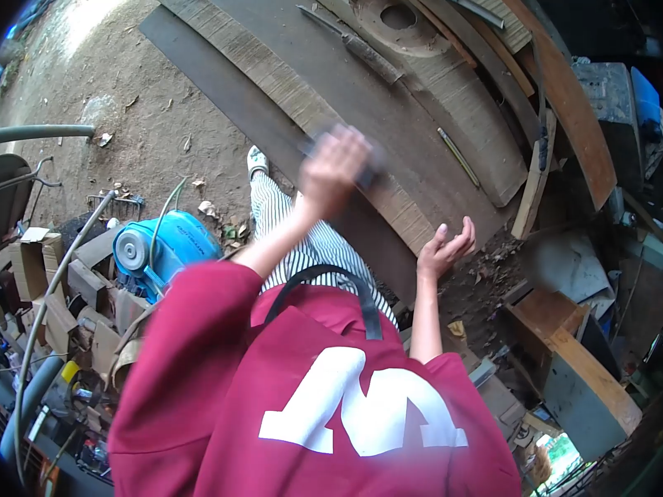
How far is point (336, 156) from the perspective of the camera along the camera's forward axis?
1.119ft

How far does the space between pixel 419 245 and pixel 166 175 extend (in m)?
1.200

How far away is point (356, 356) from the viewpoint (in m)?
0.241

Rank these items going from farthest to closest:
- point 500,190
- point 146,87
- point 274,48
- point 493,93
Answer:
1. point 146,87
2. point 500,190
3. point 493,93
4. point 274,48

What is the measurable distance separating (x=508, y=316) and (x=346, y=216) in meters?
1.911

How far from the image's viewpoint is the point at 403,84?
1.166 feet

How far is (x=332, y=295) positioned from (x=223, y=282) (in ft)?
0.676

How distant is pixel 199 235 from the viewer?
41.11 inches

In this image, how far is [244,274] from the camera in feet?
0.922

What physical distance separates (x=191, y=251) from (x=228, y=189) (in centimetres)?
38.0

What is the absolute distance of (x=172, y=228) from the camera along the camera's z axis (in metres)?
0.866

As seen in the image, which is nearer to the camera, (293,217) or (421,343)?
(293,217)

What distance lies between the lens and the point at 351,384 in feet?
0.704

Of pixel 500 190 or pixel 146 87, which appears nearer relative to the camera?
pixel 500 190

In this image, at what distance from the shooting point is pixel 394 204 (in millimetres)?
414

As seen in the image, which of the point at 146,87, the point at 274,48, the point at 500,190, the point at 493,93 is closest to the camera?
the point at 274,48

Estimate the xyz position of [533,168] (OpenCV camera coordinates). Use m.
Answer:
(0.436, -0.173, 0.400)

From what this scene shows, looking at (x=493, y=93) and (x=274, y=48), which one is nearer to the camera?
(x=274, y=48)

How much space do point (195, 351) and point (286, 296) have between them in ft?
0.727

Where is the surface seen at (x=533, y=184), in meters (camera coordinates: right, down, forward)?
(0.436, -0.140, 0.409)

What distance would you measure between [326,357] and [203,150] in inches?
45.59

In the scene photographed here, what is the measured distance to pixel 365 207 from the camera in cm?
41.9

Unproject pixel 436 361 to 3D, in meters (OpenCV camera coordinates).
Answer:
(0.160, 0.173, 0.337)
